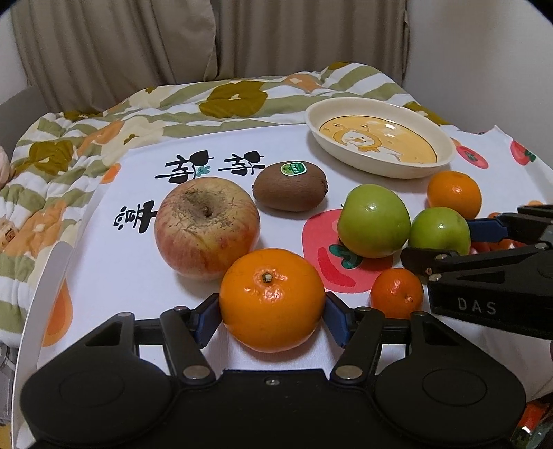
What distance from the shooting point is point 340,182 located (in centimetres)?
25.8

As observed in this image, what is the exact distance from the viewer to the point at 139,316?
0.170m

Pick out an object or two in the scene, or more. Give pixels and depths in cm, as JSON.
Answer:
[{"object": "small tangerine", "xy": [396, 293], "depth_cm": 14.4}, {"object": "flowered striped quilt", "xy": [104, 131], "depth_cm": 80.8}, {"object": "red-yellow apple", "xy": [206, 226], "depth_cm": 14.8}, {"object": "white printed cloth", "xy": [145, 276], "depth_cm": 19.3}, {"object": "kiwi", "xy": [289, 185], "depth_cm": 20.8}]

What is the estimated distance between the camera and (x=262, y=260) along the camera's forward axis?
0.136 m

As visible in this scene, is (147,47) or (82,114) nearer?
(147,47)

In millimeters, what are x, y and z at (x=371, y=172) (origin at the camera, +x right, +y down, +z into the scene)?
(105, -71, 253)

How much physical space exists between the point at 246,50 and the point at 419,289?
1355mm

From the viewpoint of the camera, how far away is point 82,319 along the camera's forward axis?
0.540ft

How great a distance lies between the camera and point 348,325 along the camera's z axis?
105 millimetres

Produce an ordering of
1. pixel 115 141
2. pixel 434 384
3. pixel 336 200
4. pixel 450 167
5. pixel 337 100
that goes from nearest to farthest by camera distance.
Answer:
pixel 434 384, pixel 336 200, pixel 450 167, pixel 337 100, pixel 115 141

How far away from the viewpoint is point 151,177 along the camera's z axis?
11.27 inches

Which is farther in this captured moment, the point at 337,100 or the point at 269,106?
the point at 269,106

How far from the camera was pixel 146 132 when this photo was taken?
2.515 ft

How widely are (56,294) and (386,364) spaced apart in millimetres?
260

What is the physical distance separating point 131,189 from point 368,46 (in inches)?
57.64

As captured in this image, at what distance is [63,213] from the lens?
56.3 cm

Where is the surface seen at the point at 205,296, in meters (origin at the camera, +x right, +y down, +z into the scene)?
(-0.049, 0.041, 0.181)

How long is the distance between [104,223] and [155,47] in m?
1.200
